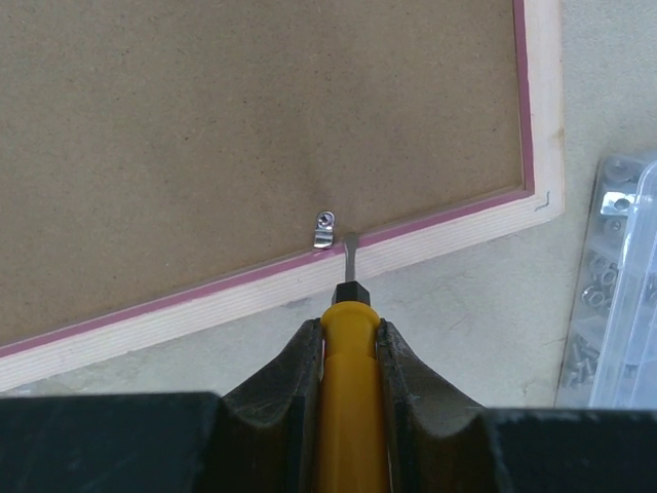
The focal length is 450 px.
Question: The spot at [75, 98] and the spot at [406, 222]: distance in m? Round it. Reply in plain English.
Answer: Between the spot at [75, 98] and the spot at [406, 222], the distance is 0.14 metres.

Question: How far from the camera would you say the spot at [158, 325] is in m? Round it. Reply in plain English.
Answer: In this image, the depth of the spot at [158, 325] is roughly 0.20 metres.

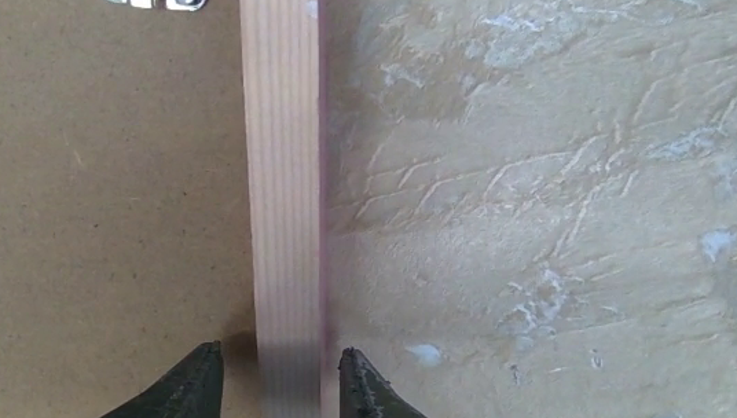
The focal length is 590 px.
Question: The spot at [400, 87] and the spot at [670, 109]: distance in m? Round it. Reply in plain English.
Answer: Between the spot at [400, 87] and the spot at [670, 109], the distance is 0.06 metres.

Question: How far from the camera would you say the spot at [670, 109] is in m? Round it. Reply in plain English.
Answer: In this image, the depth of the spot at [670, 109] is roughly 0.14 metres.

